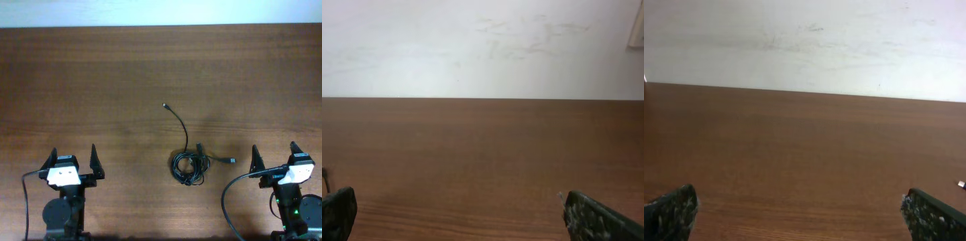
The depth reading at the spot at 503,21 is 53.3 cm.
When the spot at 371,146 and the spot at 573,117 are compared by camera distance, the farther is the spot at 573,117.
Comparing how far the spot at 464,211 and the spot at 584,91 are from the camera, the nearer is the spot at 464,211.
